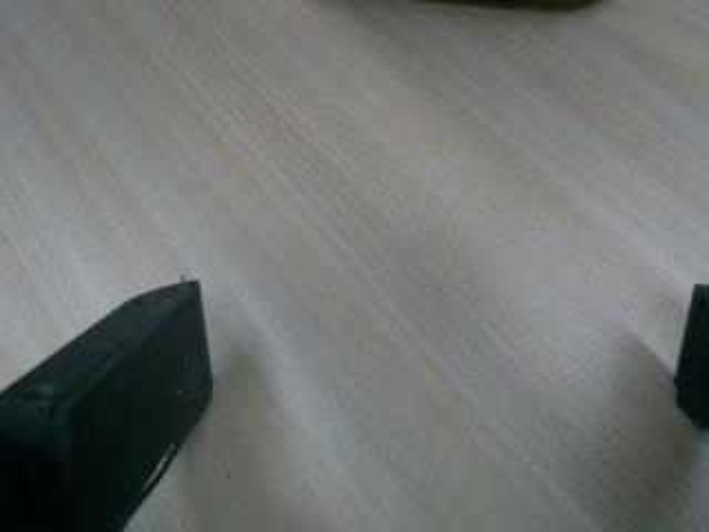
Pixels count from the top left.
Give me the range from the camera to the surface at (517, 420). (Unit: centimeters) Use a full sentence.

The z-distance from the camera to the surface at (517, 420) is 9.2 cm.

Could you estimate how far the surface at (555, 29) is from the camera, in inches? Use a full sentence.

The camera sees the surface at (555, 29) at a depth of 5.5 in.

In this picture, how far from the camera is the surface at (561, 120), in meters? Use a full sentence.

The estimated depth of the surface at (561, 120) from the camera is 0.125 m.

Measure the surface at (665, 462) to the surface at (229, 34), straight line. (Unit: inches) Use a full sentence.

The real-world distance between the surface at (665, 462) and the surface at (229, 34) is approximately 6.2 in.

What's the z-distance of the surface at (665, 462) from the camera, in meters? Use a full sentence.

From where the picture was taken, the surface at (665, 462) is about 0.086 m away.

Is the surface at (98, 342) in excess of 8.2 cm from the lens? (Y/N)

N

